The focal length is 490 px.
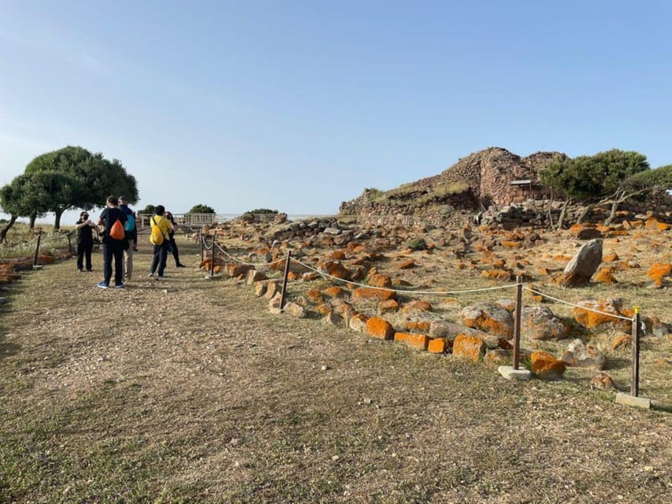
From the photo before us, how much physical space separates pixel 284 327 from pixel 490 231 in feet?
42.8

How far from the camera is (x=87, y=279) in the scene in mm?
10633

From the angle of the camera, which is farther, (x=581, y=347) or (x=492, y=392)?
(x=581, y=347)

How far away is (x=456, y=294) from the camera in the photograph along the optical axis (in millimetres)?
8930

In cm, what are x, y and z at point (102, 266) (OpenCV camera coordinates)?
(-627, 39, 1304)

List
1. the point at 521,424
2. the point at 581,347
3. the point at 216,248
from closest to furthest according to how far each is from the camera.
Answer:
the point at 521,424
the point at 581,347
the point at 216,248

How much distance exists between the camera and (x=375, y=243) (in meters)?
16.2

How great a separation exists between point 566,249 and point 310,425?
39.5 ft

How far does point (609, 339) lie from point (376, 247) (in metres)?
9.32

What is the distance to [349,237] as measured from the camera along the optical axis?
1770cm

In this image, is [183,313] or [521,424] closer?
[521,424]

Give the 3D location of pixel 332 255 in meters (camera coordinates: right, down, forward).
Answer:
(-0.08, 0.09, 12.84)

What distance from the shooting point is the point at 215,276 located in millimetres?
11383

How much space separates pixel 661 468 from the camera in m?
3.39

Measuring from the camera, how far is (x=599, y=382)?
16.2 ft

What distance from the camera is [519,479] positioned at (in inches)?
128

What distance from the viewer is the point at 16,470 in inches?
127

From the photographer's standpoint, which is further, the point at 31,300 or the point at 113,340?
the point at 31,300

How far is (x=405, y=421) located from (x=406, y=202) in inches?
919

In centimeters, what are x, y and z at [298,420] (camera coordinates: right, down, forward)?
(-31, 140, 404)

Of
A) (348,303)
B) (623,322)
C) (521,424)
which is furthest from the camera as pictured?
(348,303)

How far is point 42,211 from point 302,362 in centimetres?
2385

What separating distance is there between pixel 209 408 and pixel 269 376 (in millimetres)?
930
